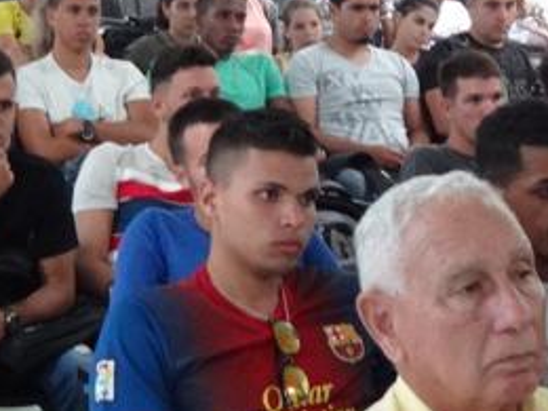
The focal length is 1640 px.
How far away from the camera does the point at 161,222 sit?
3.06 metres

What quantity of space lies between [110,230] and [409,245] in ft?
7.66

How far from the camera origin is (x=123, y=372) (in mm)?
2301

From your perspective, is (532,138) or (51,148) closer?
(532,138)

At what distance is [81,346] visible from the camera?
3553mm

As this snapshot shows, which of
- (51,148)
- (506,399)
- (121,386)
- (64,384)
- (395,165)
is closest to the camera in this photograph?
(506,399)

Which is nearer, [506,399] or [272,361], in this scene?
[506,399]

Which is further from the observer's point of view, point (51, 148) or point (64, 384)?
point (51, 148)

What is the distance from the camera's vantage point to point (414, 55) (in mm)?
6722

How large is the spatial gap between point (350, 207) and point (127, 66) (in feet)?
3.80

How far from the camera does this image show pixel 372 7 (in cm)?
603

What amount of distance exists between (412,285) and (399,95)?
4.50m

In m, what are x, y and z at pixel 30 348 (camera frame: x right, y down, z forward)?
(-0.52, 0.31, 3.49)

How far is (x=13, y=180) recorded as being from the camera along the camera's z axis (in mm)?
3591

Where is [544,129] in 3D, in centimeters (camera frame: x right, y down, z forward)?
(44, -12, 271)

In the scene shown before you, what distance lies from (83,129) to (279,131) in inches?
90.8

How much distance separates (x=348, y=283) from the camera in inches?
102

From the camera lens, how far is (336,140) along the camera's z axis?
5.90 metres

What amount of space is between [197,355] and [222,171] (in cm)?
39

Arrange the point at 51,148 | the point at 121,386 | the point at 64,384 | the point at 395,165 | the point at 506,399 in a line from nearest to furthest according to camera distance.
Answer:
the point at 506,399
the point at 121,386
the point at 64,384
the point at 51,148
the point at 395,165

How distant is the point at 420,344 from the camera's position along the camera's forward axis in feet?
5.51

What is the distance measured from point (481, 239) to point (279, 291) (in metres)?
0.85

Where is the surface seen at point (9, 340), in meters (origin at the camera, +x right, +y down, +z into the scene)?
(-0.57, 0.29, 3.49)
